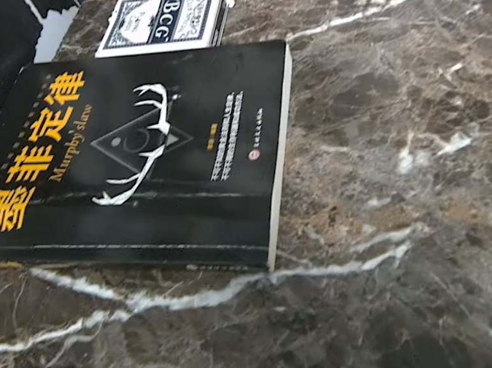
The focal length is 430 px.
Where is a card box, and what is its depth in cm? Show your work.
Location: (163, 24)
Edge pixels: (105, 30), (226, 14)
Span in pixels = √((226 − 105)² + (30 − 14)²) = 122 px
True span ≈ 9.7 cm
Depth = focal length × true span ÷ span in pixels = 430 × 9.7 ÷ 122 = 34.2 cm
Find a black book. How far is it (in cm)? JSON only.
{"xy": [132, 153], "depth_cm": 26.5}
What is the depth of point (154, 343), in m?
0.214
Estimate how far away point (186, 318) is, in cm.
21.8
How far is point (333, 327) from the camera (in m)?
0.203
